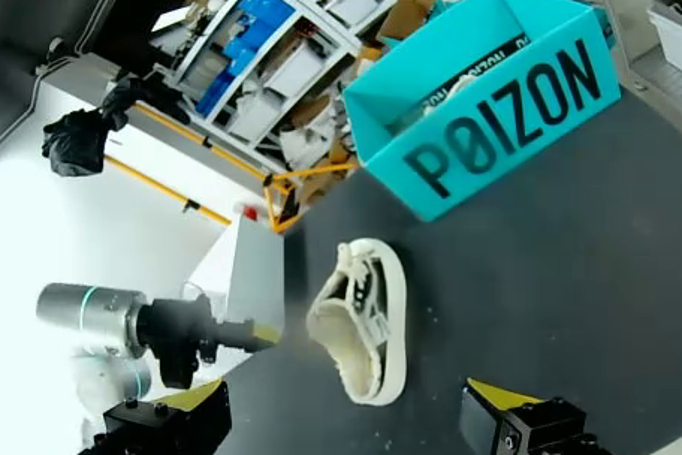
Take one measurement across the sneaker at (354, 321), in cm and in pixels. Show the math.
Actual span ≈ 13.6 cm
Endpoints: (307, 321), (404, 321)
Apparent span = 404 − 307 = 97 px
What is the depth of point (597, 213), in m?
0.282
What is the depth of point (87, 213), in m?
1.494
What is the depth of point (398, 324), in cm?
42.9
